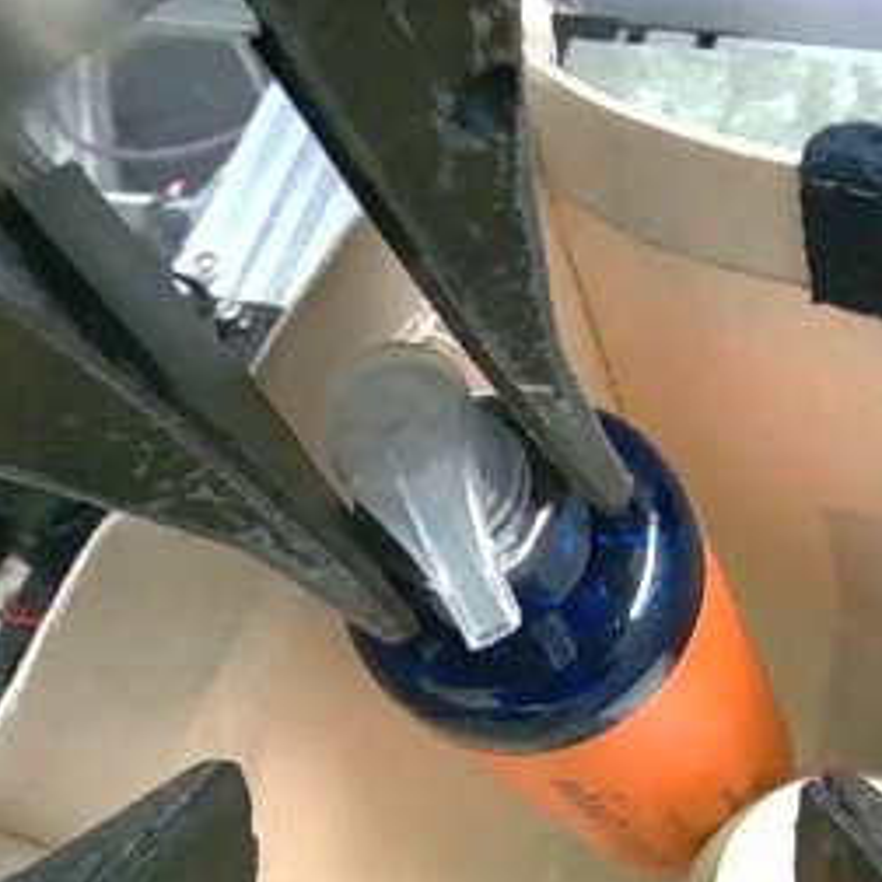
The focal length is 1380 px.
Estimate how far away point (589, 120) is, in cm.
18.5
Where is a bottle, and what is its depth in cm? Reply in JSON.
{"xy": [586, 656], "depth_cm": 18.8}
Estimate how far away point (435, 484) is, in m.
0.161
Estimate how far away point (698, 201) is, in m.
0.186
